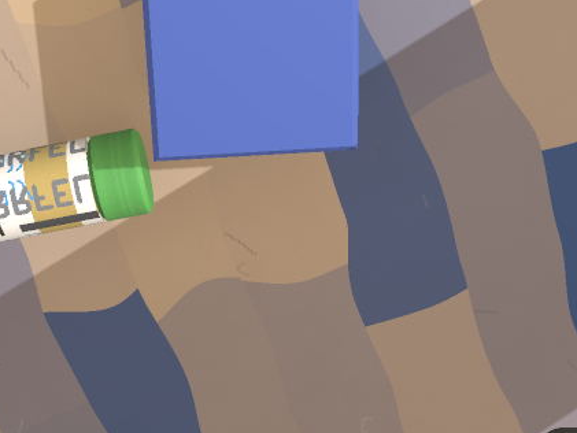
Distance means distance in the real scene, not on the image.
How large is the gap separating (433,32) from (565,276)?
2.64 inches

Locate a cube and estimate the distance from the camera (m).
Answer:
(251, 39), 0.171 m

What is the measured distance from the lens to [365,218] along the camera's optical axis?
0.228 meters

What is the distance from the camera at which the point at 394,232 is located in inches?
9.06

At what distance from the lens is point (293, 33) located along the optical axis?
17.2 cm

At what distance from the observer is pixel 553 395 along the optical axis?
0.825 feet

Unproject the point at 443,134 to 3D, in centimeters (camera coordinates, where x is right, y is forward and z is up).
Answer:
(3.4, 22.2, 1.8)

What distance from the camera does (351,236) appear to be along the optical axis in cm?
22.9

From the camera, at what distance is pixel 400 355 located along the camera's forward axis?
0.243 m

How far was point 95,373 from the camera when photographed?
0.775 ft

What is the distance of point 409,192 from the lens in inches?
8.92

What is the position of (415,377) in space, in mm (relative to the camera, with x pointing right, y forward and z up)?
(30, 246, -38)
